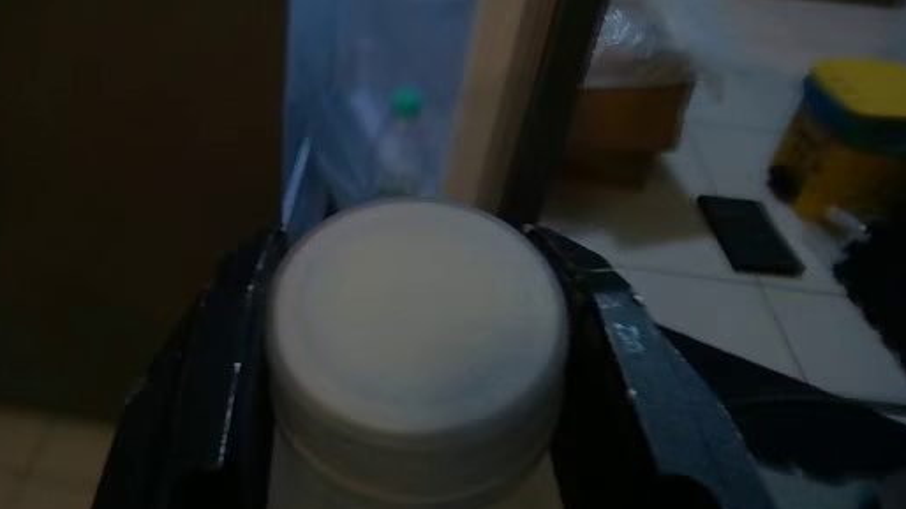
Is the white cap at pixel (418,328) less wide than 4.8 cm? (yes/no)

Yes.

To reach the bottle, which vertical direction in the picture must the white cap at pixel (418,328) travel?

Up.

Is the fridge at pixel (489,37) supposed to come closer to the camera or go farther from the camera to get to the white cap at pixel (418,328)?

Closer.

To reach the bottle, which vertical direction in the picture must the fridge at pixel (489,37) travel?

Down.

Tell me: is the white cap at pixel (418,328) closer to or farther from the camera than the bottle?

Closer.

